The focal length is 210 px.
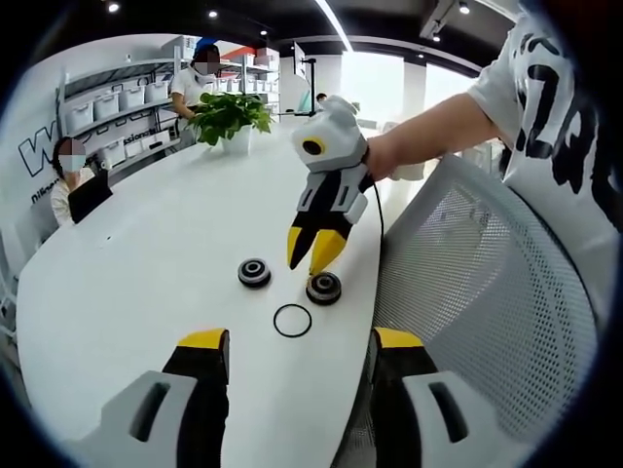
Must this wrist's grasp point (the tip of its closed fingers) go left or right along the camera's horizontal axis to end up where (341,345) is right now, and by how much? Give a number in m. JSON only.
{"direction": "right", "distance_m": 0.033}

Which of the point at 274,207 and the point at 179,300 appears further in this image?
the point at 274,207

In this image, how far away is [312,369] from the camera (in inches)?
6.98

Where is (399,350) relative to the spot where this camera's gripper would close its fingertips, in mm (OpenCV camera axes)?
(40, -5, -36)

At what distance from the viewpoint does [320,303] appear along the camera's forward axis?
0.237 metres

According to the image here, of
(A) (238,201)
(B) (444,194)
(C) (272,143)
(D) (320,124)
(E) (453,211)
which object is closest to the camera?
(D) (320,124)

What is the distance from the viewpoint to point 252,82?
2998 mm

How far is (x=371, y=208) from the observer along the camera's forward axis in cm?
43.5

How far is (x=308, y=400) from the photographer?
15.0 cm

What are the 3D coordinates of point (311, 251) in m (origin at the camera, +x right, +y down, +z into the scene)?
(0.005, 0.021, 0.319)

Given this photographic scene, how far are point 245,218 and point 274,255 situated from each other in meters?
0.128

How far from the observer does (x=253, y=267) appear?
0.265 m

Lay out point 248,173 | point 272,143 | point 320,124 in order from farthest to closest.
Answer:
1. point 272,143
2. point 248,173
3. point 320,124

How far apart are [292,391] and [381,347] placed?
129mm

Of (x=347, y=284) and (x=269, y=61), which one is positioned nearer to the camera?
(x=347, y=284)

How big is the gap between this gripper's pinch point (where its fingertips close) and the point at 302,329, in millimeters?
109

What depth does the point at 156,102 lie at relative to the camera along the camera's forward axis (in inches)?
55.75

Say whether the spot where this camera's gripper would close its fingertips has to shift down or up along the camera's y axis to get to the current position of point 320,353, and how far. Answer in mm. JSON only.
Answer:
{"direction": "down", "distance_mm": 63}

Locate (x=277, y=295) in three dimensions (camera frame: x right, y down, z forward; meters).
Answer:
(-0.038, 0.074, 0.251)

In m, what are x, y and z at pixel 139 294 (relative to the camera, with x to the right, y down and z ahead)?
(-0.260, 0.089, 0.231)

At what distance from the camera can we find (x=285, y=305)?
0.785 ft

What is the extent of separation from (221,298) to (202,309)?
0.029 metres

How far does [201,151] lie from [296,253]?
1.031 meters

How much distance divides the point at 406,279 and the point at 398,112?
5342 millimetres

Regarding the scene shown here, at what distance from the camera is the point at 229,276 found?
0.275 m

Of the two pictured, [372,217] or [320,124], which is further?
[372,217]

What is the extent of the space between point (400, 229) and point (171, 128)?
3.194 metres
